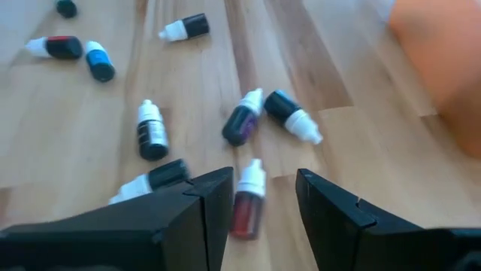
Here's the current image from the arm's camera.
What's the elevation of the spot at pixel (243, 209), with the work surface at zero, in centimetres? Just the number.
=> 1.8
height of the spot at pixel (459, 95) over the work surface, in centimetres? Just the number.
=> 2.4
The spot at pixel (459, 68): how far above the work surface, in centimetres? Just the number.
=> 3.6
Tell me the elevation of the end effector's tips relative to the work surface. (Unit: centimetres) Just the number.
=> 5.0
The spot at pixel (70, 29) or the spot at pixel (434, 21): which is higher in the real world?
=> spot at pixel (434, 21)
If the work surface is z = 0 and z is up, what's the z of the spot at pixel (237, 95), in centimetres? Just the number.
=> 0.0
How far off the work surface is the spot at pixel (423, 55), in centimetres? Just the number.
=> 1.9
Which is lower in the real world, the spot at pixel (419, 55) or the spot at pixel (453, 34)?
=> spot at pixel (419, 55)
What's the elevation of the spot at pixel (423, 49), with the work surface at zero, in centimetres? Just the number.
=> 2.2
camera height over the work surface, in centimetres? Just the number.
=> 15.2
